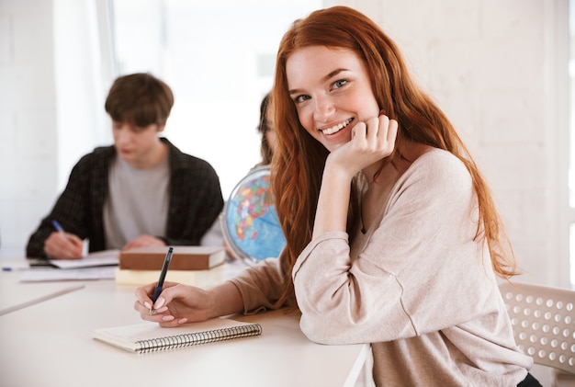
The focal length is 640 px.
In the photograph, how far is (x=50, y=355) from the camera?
100 centimetres

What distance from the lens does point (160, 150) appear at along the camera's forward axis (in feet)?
8.55

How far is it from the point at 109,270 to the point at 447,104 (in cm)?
131

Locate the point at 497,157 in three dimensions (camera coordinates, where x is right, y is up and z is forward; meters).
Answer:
(0.75, 0.13, 2.28)

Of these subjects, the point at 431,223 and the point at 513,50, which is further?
the point at 513,50

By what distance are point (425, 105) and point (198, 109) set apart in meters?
2.17

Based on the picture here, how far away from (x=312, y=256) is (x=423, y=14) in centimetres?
156

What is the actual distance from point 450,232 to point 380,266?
14 centimetres

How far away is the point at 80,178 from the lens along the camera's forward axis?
253cm

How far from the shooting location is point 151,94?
2.48m

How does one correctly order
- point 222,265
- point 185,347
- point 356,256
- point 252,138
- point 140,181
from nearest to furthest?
point 185,347, point 356,256, point 222,265, point 140,181, point 252,138

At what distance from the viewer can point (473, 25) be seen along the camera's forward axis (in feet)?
7.50

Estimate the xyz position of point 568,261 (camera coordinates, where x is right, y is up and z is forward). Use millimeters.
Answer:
(1030, -250, 2350)

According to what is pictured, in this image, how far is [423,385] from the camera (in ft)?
3.51

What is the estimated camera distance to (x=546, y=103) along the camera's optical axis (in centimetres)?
223

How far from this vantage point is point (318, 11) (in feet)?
4.03

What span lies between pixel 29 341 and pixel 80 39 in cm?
243

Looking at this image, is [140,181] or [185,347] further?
[140,181]

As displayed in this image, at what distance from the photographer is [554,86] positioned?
7.79ft

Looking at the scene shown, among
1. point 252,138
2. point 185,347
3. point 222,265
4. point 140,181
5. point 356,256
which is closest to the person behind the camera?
point 185,347

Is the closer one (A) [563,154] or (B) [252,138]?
(A) [563,154]

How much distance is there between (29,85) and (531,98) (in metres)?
2.22

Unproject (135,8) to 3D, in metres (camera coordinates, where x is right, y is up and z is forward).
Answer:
(-0.78, 0.95, 3.29)
